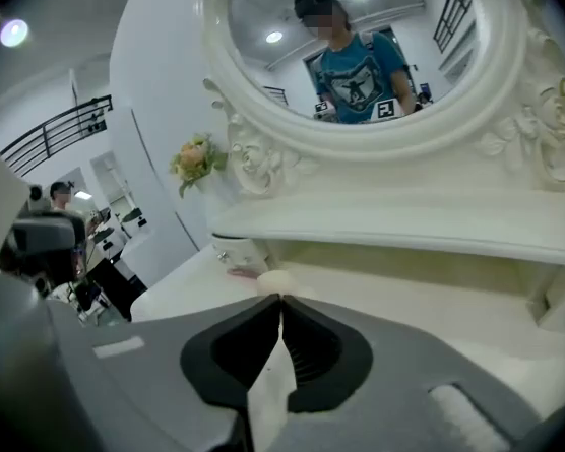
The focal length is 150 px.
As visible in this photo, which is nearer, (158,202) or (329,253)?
(329,253)

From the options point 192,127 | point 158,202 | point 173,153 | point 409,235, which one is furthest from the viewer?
point 158,202

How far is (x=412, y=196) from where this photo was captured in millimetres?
160

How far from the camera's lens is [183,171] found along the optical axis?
1.139ft

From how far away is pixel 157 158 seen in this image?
852 millimetres

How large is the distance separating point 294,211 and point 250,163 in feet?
0.481

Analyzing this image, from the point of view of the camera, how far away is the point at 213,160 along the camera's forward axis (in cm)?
39.9

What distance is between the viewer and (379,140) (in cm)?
15.8

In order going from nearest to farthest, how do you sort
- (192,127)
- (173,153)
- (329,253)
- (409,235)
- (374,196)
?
(409,235), (374,196), (329,253), (192,127), (173,153)

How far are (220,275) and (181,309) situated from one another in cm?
10.3

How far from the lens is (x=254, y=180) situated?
0.343 m

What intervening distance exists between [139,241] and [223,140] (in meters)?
1.324

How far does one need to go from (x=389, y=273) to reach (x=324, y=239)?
114mm

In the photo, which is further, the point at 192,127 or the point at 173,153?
the point at 173,153

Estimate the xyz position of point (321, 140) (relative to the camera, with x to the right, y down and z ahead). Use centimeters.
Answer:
(5.7, -12.4, 20.2)

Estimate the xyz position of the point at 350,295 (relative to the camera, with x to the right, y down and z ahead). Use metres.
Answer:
(0.087, 0.090, 0.180)

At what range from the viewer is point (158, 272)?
108.8 centimetres

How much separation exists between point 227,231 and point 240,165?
0.551 ft

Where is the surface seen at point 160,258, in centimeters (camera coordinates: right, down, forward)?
(-105.3, 28.6, 110.2)

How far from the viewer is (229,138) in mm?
318

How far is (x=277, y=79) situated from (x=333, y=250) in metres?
0.330

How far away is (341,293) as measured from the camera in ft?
0.614

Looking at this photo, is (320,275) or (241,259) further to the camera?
(241,259)
